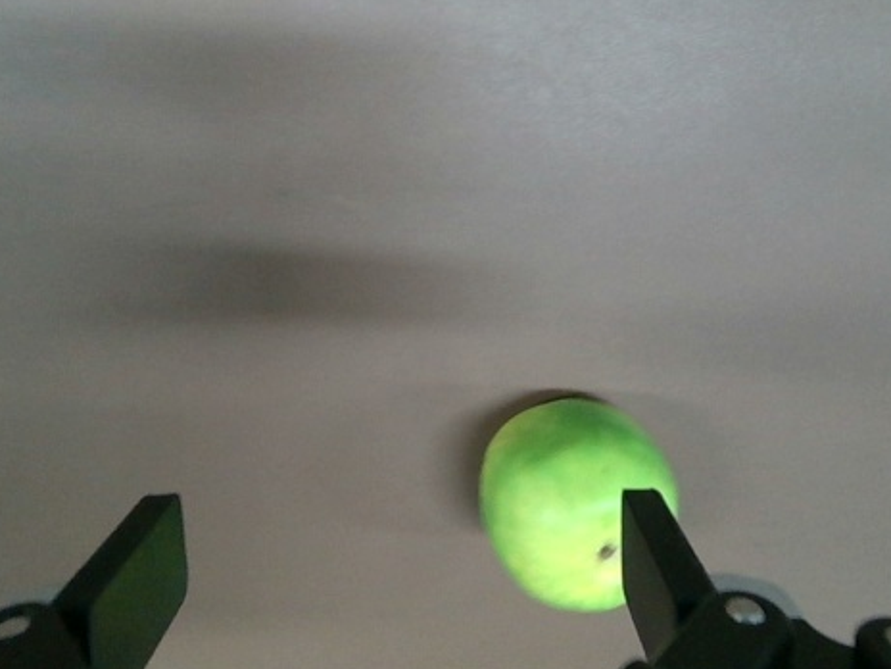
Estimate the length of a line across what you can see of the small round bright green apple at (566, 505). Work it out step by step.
Real size ≈ 8.1 cm
Opposite edges: (520, 585), (621, 412)
Size in pixels = √((621 − 520)² + (585 − 412)²) = 200 px
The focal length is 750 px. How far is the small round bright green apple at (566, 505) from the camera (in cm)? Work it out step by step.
Distance from the camera = focal length × real size ÷ size in pixels = 750 × 8.1 ÷ 200 = 30.4 cm
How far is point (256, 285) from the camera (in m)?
0.32
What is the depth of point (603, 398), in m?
0.34
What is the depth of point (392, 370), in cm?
33.0
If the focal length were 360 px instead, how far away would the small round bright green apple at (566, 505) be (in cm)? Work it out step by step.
Distance from the camera = focal length × real size ÷ size in pixels = 360 × 8.1 ÷ 200 = 14.6 cm
